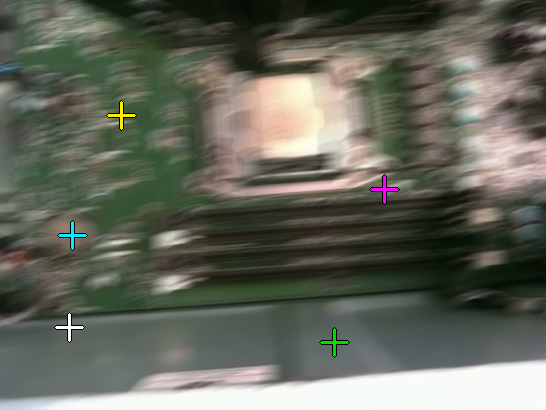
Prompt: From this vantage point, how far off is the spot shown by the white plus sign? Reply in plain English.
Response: The range from the camera to the spot shown by the white plus sign is 6.8 inches.

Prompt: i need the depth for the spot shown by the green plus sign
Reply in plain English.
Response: The estimated depth of the spot shown by the green plus sign from the camera is 4.6 inches.

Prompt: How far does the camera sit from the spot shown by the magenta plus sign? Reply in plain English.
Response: The spot shown by the magenta plus sign has a depth from the camera of 8.1 inches.

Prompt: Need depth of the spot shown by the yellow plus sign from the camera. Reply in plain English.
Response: Looking through the camera, the spot shown by the yellow plus sign is about 8.3 inches away.

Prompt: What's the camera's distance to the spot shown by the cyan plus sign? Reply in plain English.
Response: Relative to the camera, the spot shown by the cyan plus sign sits at a depth of 7.9 inches.

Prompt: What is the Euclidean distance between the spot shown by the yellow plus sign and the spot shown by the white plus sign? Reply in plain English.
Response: The spot shown by the yellow plus sign and the spot shown by the white plus sign sit about 4.2 inches from each other.

